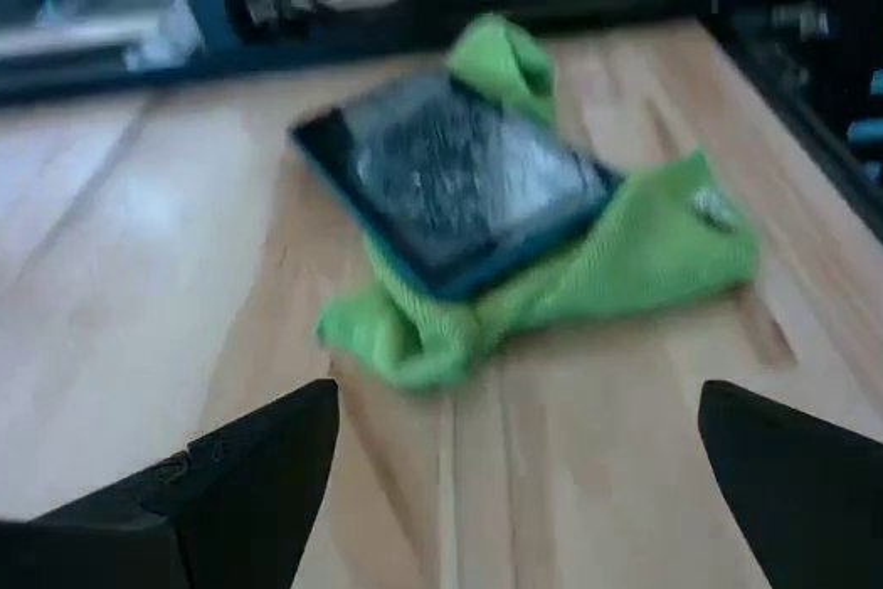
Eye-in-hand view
fingertips to the lime microfiber cloth located at column 634, row 253 along approach axis (centimetres) ... 12.5
the tablet located at column 451, row 169 distance from fingertips (centimetres) ... 19.1
the lime microfiber cloth located at column 634, row 253 sideways correction (centimetres; count right as positive) ... 5.8
